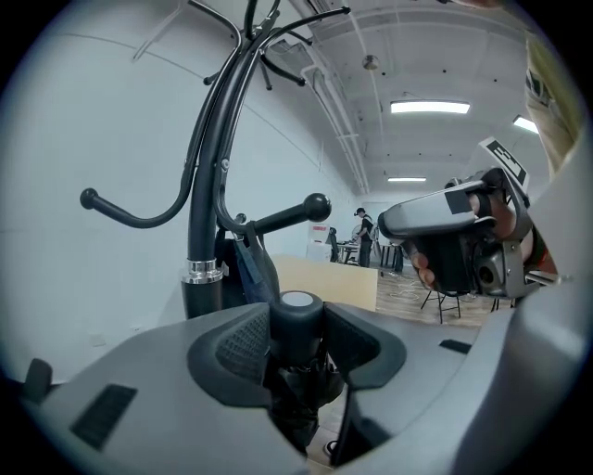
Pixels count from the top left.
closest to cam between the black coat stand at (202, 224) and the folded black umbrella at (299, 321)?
The folded black umbrella.
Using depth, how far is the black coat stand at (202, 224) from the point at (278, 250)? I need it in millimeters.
About 1515 millimeters.
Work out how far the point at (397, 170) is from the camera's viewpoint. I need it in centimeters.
About 418.1 centimeters.
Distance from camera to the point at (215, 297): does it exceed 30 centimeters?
No.
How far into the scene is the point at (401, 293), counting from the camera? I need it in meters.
About 2.345 meters.
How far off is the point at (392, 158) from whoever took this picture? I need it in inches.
About 152.6 inches.
